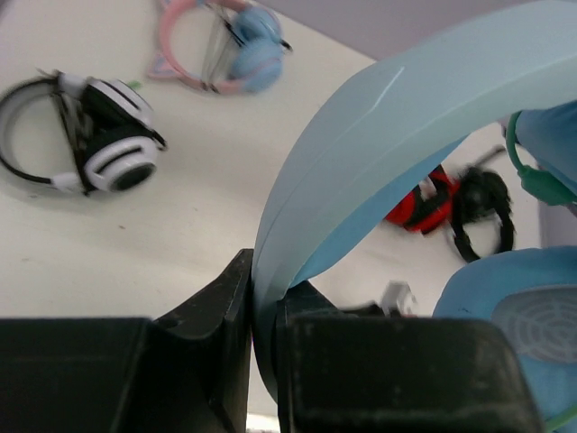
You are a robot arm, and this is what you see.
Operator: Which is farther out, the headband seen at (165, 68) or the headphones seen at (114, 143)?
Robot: headband
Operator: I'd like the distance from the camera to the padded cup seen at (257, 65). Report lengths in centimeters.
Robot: 56.0
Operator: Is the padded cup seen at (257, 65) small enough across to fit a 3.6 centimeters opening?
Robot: No
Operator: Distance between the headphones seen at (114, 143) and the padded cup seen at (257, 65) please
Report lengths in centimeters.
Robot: 26.1
